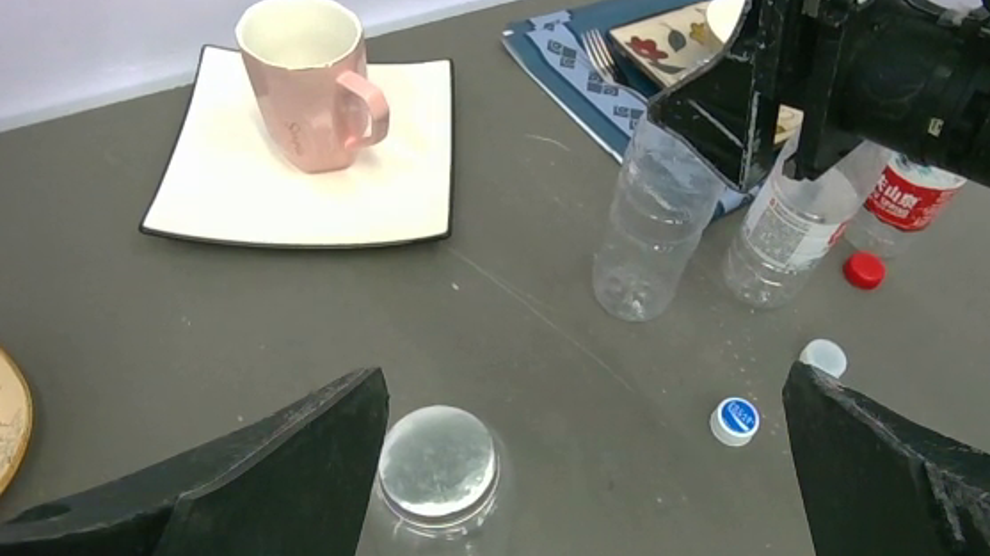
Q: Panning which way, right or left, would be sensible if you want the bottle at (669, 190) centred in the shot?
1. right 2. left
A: 1.
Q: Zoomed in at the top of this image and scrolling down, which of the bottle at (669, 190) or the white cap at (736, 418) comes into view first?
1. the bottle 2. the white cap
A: 1.
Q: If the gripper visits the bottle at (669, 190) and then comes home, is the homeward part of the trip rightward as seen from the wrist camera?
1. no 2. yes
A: 1.
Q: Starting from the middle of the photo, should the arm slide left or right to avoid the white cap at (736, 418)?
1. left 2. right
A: 1.
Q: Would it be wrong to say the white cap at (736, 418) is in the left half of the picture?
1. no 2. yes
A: 2.
